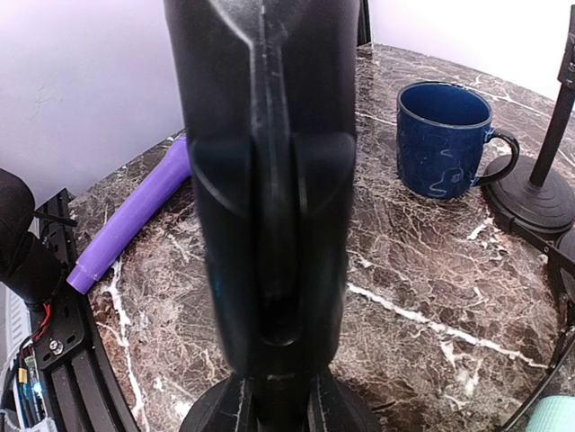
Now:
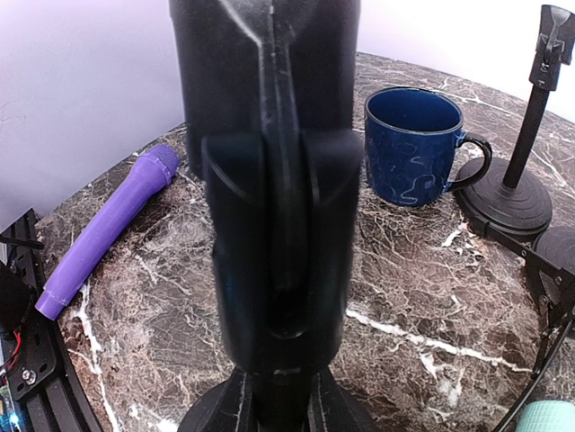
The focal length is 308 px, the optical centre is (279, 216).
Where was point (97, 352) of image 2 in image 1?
[126, 325]
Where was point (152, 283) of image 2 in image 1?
[183, 262]
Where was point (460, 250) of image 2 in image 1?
[485, 244]
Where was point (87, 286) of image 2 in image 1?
[119, 263]
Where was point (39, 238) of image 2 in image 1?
[72, 217]
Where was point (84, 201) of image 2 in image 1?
[118, 182]
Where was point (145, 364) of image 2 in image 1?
[172, 338]
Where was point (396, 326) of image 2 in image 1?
[419, 313]
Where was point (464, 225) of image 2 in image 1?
[490, 220]
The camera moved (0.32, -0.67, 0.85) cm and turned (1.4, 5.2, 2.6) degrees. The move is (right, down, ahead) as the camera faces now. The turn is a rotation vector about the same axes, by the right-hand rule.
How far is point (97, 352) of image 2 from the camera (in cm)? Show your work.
Match in image 1: (126, 325)
Lens distortion: too large to triangulate
Depth ≈ 21.1 cm
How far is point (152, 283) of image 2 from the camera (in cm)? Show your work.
Match in image 1: (183, 262)
Lens distortion: too large to triangulate
Depth ≈ 25.5 cm
